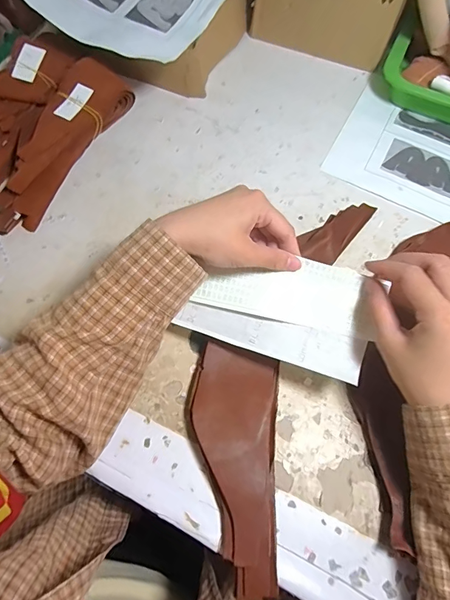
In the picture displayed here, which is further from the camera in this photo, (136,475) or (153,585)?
(153,585)

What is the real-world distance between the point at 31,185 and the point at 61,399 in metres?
0.248

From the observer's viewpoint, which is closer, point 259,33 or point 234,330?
point 234,330

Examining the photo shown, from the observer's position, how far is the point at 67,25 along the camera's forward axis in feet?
1.383

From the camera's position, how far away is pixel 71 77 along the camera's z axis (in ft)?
1.465

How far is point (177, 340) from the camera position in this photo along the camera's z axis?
1.243 feet

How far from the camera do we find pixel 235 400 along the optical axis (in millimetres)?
347

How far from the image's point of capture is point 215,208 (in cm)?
30.3

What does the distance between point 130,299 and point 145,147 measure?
250 mm

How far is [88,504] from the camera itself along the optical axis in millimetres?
366

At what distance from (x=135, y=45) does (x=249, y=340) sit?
353 mm

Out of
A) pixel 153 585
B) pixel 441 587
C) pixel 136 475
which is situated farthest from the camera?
pixel 153 585

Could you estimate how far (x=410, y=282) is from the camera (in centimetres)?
29.2

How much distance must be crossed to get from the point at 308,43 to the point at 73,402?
1.749 feet

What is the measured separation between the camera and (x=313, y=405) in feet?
1.202

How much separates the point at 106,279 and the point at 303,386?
0.203 meters

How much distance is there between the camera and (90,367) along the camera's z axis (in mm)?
301

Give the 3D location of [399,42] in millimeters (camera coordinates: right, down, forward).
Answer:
(226, -334, 507)

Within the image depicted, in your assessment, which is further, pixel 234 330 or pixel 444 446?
pixel 234 330

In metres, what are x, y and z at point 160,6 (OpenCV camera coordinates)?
(-0.078, -0.352, 0.457)

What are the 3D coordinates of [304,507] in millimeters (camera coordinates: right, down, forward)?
(64, 168, 334)

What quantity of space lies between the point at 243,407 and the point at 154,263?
0.481ft

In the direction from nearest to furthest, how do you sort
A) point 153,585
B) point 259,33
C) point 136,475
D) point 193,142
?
point 136,475, point 153,585, point 193,142, point 259,33
